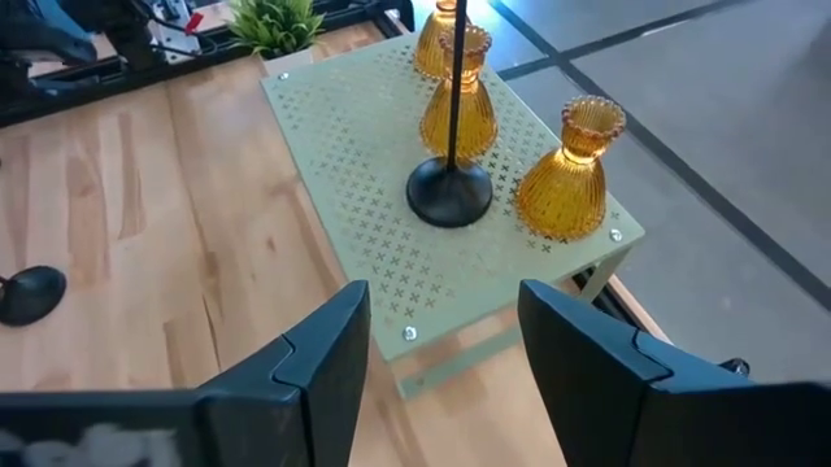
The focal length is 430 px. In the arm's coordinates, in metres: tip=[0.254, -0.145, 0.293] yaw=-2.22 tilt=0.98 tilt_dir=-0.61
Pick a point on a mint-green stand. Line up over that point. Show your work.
Mint-green stand: at (377, 169)
Going straight down, the gripper lands at: (448, 463)
Gap right in the picture ≈ -0.052 m
Gap up in the picture ≈ 0.204 m
Picture right, in the arm's axes = (cos(yaw), sin(yaw)) = (cos(-2.22), sin(-2.22)) = (-0.605, -0.797)
Picture up, in the arm's axes = (-sin(yaw), cos(yaw)) = (0.797, -0.605)
Move = gap right × picture right + gap up × picture up = -0.052 × (-0.605, -0.797) + 0.204 × (0.797, -0.605) = (0.194, -0.082) m
New position = tip + move = (0.254, -0.145) + (0.194, -0.082) = (0.448, -0.227) m
Length of the move = √(0.194² + (-0.082)²) = 0.211 m
Lined up before the move (within 0.02 m)? 0.211 ≥ 0.02, so no
